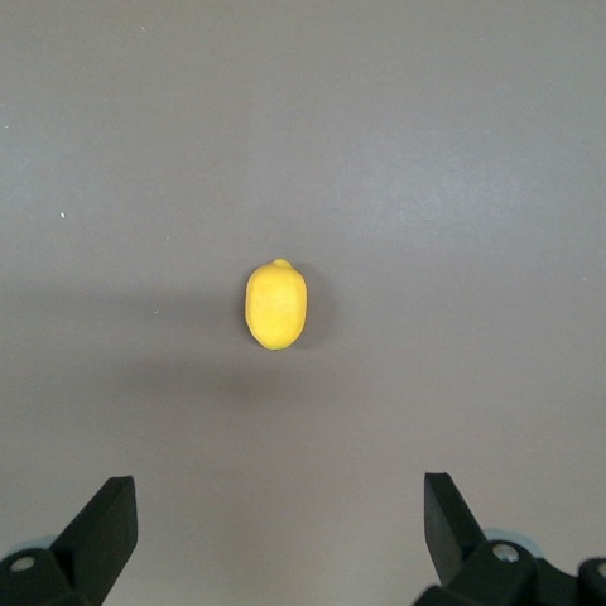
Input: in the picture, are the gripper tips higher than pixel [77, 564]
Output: yes
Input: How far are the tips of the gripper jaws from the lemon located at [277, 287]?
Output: 32.4 centimetres
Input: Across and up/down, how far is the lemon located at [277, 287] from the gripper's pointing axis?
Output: left: 2.1 centimetres; up: 4.0 centimetres
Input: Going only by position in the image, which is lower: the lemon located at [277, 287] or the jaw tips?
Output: the jaw tips
